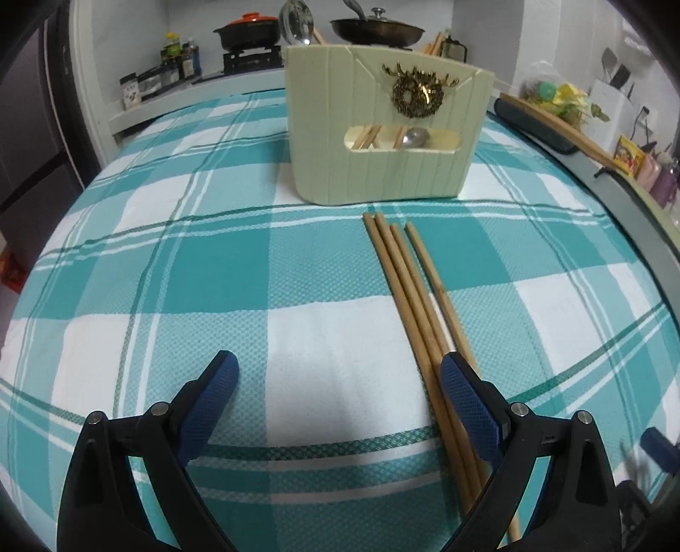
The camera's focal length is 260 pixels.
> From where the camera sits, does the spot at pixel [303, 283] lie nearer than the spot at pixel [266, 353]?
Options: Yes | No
No
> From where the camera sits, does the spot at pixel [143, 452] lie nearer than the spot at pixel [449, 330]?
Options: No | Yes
Yes
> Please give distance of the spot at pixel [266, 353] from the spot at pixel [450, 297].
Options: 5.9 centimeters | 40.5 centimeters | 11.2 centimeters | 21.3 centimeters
11.2 centimeters
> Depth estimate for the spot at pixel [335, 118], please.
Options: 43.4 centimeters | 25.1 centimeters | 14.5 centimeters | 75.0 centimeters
14.5 centimeters
